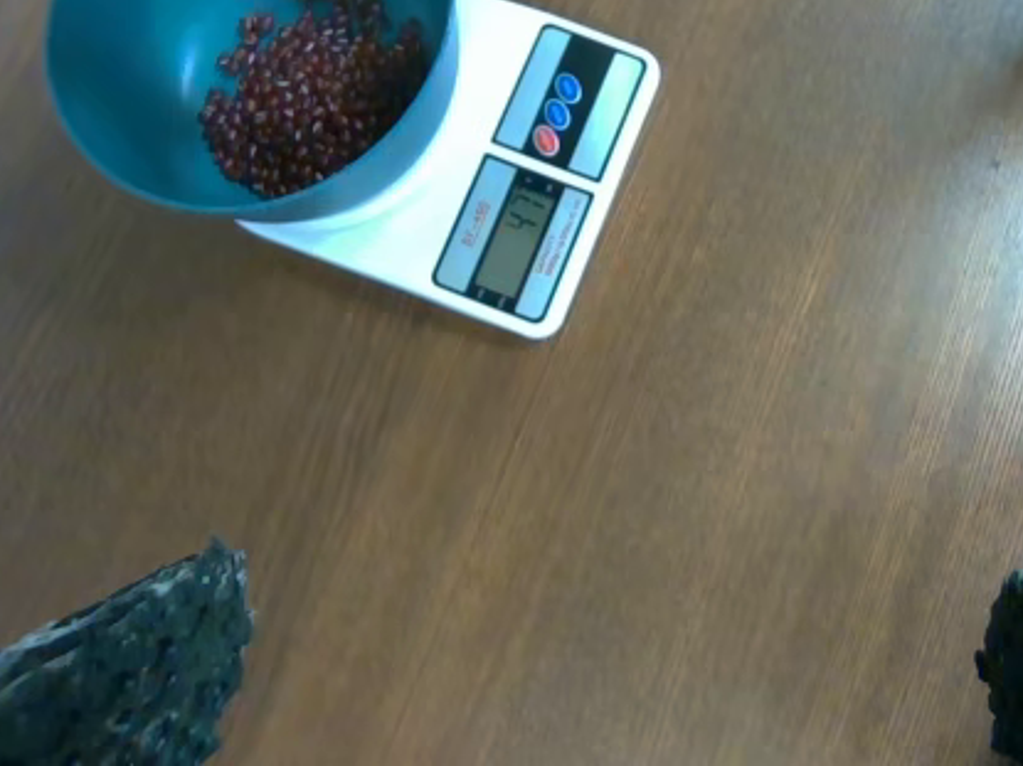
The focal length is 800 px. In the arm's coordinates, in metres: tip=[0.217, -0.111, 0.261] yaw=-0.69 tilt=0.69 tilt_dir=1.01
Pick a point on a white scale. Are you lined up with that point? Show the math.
White scale: pixel (476, 235)
Where the gripper would land if lowered straight down: (688, 535)
Offset right in the picture ≈ -0.098 m
Offset up in the picture ≈ 0.134 m
Picture right, in the arm's axes = (cos(yaw), sin(yaw)) = (cos(-0.69), sin(-0.69)) = (0.771, -0.637)
Picture up, in the arm's axes = (-sin(yaw), cos(yaw)) = (0.637, 0.771)
Move = offset right × picture right + offset up × picture up = -0.098 × (0.771, -0.637) + 0.134 × (0.637, 0.771) = (0.010, 0.166) m
Goal = tip + move = (0.217, -0.111) + (0.010, 0.166) = (0.227, 0.055) m
Length of the move = √(0.010² + 0.166²) = 0.166 m
Lined up (within 0.02 m)? 0.166 ≥ 0.02, so no
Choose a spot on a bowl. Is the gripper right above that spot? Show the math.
Bowl: pixel (144, 28)
Where the gripper would land if lowered straight down: (688, 535)
Offset right in the picture ≈ -0.241 m
Offset up in the picture ≈ 0.218 m
Picture right, in the arm's axes = (cos(yaw), sin(yaw)) = (cos(-0.69), sin(-0.69)) = (0.771, -0.637)
Picture up, in the arm's axes = (-sin(yaw), cos(yaw)) = (0.637, 0.771)
Move = offset right × picture right + offset up × picture up = -0.241 × (0.771, -0.637) + 0.218 × (0.637, 0.771) = (-0.047, 0.322) m
Goal = tip + move = (0.217, -0.111) + (-0.047, 0.322) = (0.170, 0.211) m
Length of the move = √((-0.047)² + 0.322²) = 0.325 m
Lined up (within 0.02 m)? 0.325 ≥ 0.02, so no
